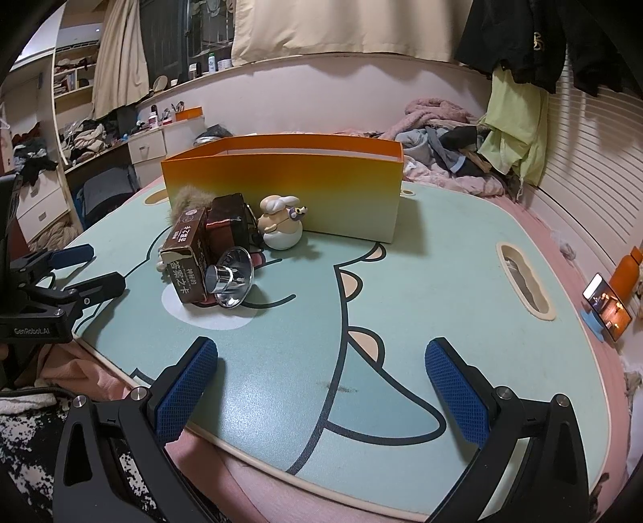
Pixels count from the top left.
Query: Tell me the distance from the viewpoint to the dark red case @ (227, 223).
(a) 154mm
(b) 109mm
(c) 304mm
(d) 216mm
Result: (a) 154mm
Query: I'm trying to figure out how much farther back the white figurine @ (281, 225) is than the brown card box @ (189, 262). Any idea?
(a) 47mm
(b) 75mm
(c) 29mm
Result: (a) 47mm
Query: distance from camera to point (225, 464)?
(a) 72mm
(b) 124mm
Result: (a) 72mm
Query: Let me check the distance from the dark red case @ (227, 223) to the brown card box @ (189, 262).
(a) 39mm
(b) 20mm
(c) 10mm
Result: (a) 39mm
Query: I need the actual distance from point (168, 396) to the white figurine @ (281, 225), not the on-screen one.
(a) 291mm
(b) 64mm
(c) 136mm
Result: (c) 136mm
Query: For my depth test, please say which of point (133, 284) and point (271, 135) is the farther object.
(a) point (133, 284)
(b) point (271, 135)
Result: (b) point (271, 135)
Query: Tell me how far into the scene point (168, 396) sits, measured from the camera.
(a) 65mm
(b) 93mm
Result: (a) 65mm
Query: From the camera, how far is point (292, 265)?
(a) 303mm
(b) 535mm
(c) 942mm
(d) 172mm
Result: (d) 172mm
